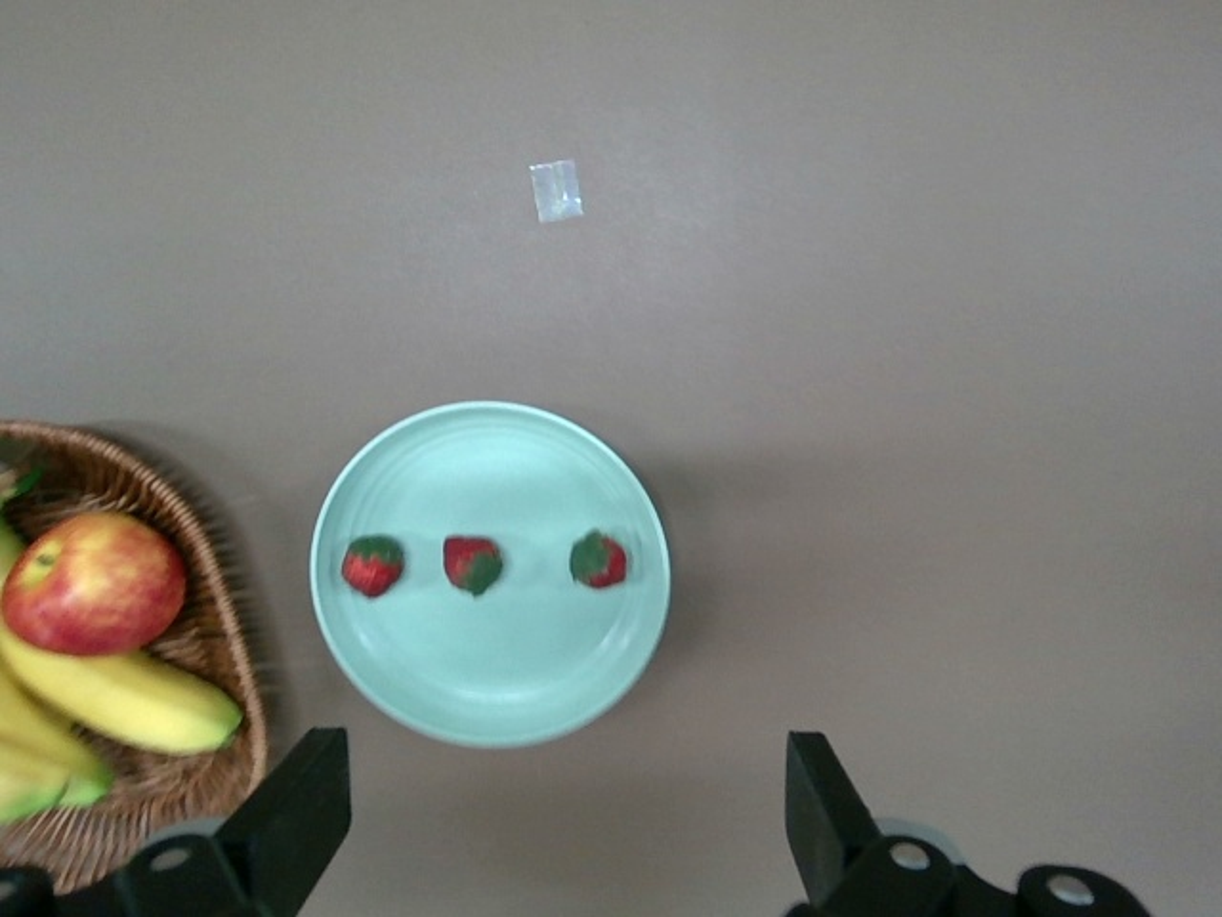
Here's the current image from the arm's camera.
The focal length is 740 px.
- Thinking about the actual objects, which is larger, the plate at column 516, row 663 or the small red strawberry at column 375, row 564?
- the plate
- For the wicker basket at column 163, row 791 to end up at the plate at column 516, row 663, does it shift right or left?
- right
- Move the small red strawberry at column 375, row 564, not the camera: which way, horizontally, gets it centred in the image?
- right
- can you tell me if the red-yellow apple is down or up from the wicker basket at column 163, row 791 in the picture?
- up
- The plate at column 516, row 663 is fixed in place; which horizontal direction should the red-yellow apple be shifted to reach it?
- right
